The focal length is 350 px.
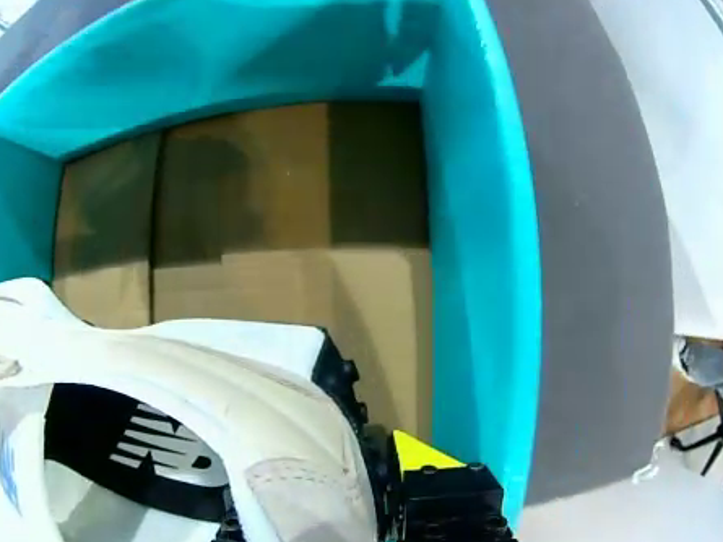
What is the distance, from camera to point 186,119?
0.777 ft

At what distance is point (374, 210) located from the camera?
0.229 meters

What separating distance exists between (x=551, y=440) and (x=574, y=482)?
2.25 inches

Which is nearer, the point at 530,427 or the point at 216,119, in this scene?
the point at 530,427

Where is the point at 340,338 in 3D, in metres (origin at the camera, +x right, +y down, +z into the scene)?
(-0.014, 0.043, 0.218)

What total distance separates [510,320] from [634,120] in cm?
31.0

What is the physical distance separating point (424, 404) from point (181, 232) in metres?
0.216

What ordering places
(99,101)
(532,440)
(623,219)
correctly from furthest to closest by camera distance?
1. (623,219)
2. (99,101)
3. (532,440)

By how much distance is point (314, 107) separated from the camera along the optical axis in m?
0.237

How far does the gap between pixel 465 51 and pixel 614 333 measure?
23.7 cm

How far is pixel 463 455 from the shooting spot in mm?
136

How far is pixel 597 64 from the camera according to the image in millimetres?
240

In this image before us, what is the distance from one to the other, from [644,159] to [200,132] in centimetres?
39.2

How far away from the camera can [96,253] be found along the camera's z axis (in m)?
0.236

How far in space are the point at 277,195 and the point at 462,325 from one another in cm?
15.4

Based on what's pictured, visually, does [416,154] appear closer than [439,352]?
No

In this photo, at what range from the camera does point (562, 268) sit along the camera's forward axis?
226 mm

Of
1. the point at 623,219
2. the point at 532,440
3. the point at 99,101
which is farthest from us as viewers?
the point at 623,219

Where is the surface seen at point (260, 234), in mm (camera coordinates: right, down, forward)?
(-69, -26, 231)

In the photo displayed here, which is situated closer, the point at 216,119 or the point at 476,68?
the point at 476,68

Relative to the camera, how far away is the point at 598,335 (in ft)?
0.722

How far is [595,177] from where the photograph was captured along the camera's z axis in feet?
0.754

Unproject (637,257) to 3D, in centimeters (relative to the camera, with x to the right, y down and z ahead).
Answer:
(23.4, -1.8, 22.3)
